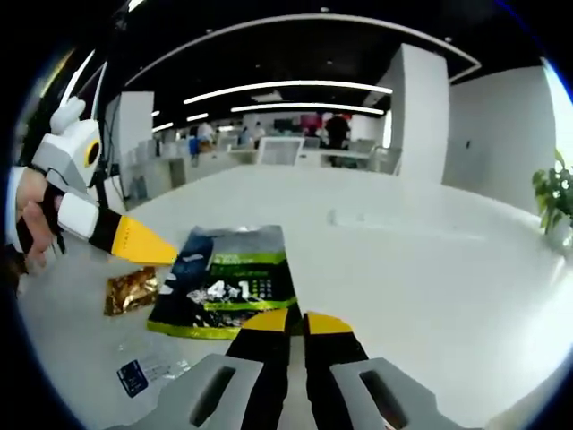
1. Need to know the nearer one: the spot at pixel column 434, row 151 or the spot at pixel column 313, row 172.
spot at pixel column 313, row 172
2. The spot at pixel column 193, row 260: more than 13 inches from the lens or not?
Nope
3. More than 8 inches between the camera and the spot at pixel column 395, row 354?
Nope
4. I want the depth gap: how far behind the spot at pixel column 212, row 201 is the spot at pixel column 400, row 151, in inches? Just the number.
48.2
